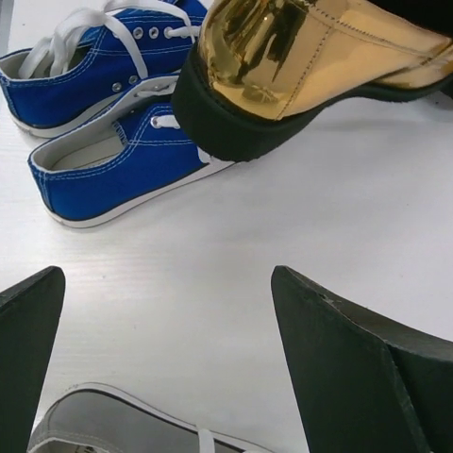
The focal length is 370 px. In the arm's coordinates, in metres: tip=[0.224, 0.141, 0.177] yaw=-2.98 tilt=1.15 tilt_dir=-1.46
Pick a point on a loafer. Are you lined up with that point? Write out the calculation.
Loafer: pixel (272, 61)
Where the gripper would land if lowered vertically: (145, 307)
Offset right in the image ≈ 0.046 m
Offset up in the image ≈ 0.099 m
Image right, in the arm's axes = (cos(yaw), sin(yaw)) = (cos(-2.98), sin(-2.98)) = (-0.987, -0.161)
Image up, in the arm's axes = (-sin(yaw), cos(yaw)) = (0.161, -0.987)
Move = offset right × image right + offset up × image up = 0.046 × (-0.987, -0.161) + 0.099 × (0.161, -0.987) = (-0.029, -0.105) m
Goal = tip + move = (0.224, 0.141) + (-0.029, -0.105) = (0.195, 0.036) m
Length of the move = √((-0.029)² + (-0.105)²) = 0.109 m
Lined up (within 0.02 m)? 0.109 ≥ 0.02, so no
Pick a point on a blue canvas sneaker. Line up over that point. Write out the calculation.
Blue canvas sneaker: pixel (131, 155)
Where the gripper would land if lowered vertically: (145, 307)
Offset right in the image ≈ -0.017 m
Offset up in the image ≈ 0.111 m
Image right, in the arm's axes = (cos(yaw), sin(yaw)) = (cos(-2.98), sin(-2.98)) = (-0.987, -0.161)
Image up, in the arm's axes = (-sin(yaw), cos(yaw)) = (0.161, -0.987)
Move = offset right × image right + offset up × image up = -0.017 × (-0.987, -0.161) + 0.111 × (0.161, -0.987) = (0.035, -0.107) m
Goal = tip + move = (0.224, 0.141) + (0.035, -0.107) = (0.259, 0.034) m
Length of the move = √(0.035² + (-0.107)²) = 0.113 m
Lined up to begin with (within 0.02 m)? 0.113 ≥ 0.02, so no
